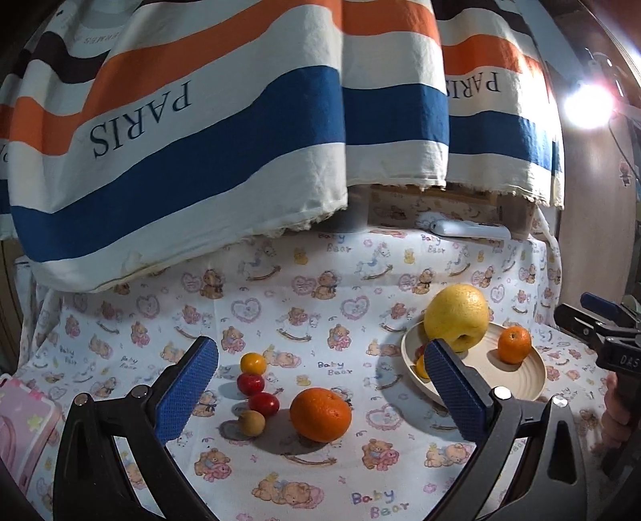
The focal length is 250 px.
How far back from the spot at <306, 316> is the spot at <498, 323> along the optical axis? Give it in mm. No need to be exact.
Roughly 47 mm.
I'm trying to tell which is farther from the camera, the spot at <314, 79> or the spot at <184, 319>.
The spot at <184, 319>.
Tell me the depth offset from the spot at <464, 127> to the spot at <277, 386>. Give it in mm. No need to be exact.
Roughly -54 mm.
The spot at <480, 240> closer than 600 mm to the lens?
Yes.
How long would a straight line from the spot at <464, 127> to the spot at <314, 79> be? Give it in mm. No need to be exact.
Roughly 288 mm.
